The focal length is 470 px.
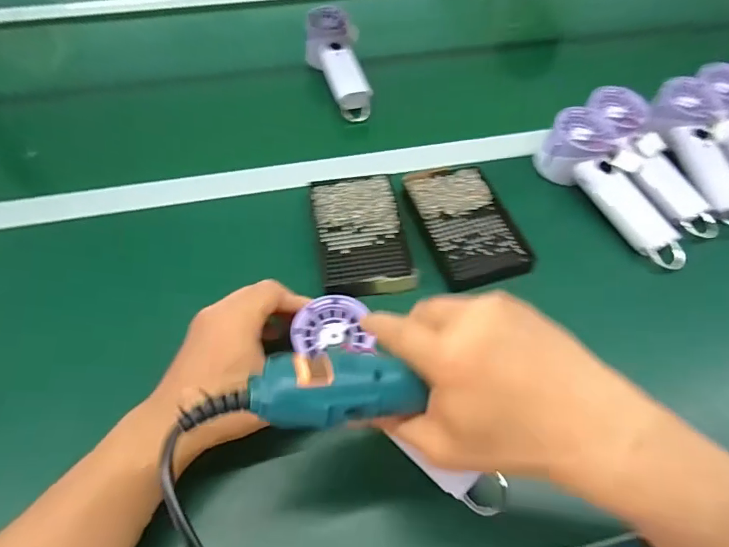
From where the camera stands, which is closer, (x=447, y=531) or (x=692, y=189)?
(x=447, y=531)

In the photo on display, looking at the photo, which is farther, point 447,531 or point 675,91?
point 675,91

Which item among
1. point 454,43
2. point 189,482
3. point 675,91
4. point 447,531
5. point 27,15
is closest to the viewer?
point 189,482

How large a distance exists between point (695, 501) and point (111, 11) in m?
1.152

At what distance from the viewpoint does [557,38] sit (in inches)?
53.68

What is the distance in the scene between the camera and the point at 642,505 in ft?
0.731

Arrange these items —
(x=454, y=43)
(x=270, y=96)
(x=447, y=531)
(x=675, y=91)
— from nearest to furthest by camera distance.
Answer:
(x=447, y=531)
(x=675, y=91)
(x=270, y=96)
(x=454, y=43)

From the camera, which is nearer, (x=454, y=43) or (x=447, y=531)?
(x=447, y=531)

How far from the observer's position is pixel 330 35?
0.650m

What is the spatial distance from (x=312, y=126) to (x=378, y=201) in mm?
802

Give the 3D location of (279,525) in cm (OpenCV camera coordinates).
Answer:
(-7.0, 20.8, 38.6)

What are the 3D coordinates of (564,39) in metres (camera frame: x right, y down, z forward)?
(0.584, -0.683, 1.363)

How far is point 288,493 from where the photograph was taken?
15.40 inches

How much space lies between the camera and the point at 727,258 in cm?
53.0

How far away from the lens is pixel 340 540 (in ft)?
1.319

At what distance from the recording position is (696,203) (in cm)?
50.3

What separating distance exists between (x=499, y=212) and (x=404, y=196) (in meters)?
0.104

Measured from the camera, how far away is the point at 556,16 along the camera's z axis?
133.4 cm

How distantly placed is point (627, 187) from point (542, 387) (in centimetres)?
36.2

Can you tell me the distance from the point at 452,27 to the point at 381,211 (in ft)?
3.557

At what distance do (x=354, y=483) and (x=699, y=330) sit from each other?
456mm

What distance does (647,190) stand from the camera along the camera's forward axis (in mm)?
503

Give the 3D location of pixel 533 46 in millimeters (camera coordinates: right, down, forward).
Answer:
(502, -674, 1385)
